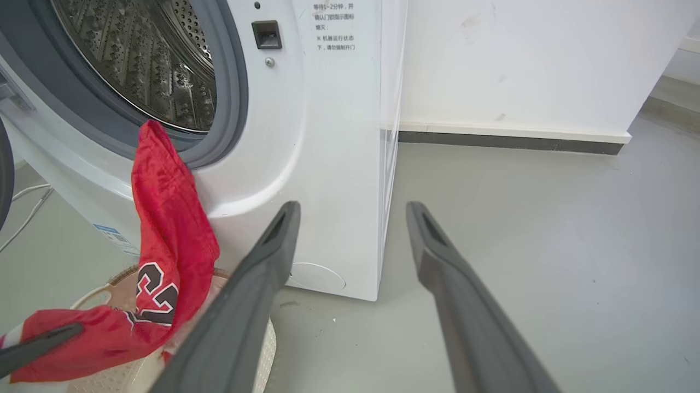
Query: Which is nearer to the camera, would you say: point (320, 274) or point (472, 303)?
A. point (320, 274)
B. point (472, 303)
Result: B
Query: Find the distance between point (257, 225) and the camera.
A. 7.3 inches
B. 15.9 inches
C. 34.8 inches
Result: B
Query: How distant is point (509, 33) from point (607, 195)?
A. 10.0 inches
B. 5.0 inches
C. 2.5 inches
D. 20.0 inches
Result: D
Query: 64 inches: is point (117, 249) farther than that from the camera?
A. Yes
B. No
Result: B
